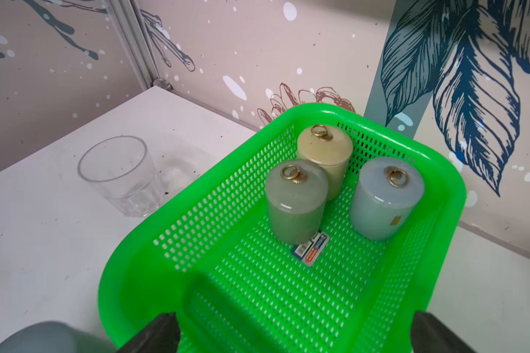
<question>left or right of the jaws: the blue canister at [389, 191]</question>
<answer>Right, no doubt.</answer>
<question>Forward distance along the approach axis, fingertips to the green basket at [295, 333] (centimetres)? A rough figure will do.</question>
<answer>Approx. 12 centimetres.</answer>
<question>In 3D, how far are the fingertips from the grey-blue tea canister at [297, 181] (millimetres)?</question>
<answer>Estimated at 207 millimetres.</answer>
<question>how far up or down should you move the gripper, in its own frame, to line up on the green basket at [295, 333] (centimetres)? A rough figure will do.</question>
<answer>In gripper coordinates, the vertical correction needed to align with the green basket at [295, 333] is 18 centimetres down.</answer>
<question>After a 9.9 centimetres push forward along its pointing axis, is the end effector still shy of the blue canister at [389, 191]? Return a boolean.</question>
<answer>true</answer>
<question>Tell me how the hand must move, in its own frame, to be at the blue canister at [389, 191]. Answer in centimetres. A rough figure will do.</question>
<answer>It's 12 centimetres right, 5 centimetres down and 20 centimetres forward.</answer>
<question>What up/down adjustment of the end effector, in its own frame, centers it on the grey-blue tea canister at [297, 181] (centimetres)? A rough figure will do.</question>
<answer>It's 4 centimetres down.</answer>
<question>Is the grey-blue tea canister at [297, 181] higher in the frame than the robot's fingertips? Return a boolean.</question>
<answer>True.</answer>
